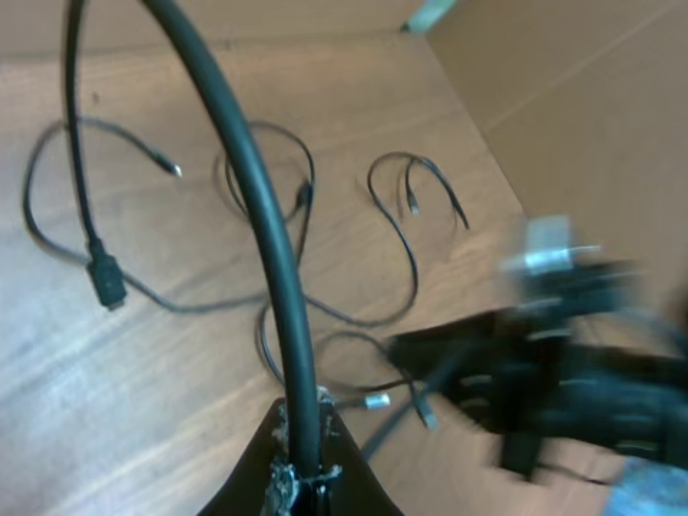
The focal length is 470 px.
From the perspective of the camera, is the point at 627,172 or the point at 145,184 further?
the point at 627,172

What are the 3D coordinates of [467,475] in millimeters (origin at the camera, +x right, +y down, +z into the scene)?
(149, 263, 573)

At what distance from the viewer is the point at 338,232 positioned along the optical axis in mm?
583

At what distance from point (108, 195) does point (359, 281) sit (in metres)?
0.297

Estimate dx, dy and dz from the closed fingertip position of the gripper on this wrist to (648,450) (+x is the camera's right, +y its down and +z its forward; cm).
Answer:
(16.4, 6.5, 15.5)

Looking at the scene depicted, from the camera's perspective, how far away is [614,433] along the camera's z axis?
25.1 cm

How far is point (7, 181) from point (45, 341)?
0.144m

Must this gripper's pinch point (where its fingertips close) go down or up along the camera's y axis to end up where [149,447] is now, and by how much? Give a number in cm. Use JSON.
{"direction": "down", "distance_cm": 12.5}

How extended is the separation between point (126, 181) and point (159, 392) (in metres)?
0.205

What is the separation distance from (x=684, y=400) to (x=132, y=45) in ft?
1.839

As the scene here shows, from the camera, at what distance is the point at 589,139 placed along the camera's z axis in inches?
29.77

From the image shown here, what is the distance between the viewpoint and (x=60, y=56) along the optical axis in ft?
1.461

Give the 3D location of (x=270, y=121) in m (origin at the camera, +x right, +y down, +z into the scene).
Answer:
(-0.093, -0.172, 0.579)

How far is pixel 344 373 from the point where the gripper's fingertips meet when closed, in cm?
43.4

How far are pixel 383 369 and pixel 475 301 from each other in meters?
0.213

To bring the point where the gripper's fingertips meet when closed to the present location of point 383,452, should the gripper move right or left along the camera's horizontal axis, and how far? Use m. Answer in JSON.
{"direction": "right", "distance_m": 0.050}

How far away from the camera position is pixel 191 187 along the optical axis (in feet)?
1.582

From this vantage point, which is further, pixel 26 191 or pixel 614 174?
pixel 614 174

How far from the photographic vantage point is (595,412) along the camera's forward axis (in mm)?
251

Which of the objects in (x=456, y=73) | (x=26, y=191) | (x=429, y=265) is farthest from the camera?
(x=456, y=73)

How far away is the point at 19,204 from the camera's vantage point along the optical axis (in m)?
0.379

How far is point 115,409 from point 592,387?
346 mm

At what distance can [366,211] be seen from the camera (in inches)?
24.56

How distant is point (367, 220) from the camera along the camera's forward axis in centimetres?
62.0

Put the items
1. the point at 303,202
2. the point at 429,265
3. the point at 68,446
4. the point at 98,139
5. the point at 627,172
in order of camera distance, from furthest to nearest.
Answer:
the point at 627,172, the point at 429,265, the point at 303,202, the point at 98,139, the point at 68,446

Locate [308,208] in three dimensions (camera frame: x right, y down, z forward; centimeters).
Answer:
(-4.4, -6.0, 56.6)
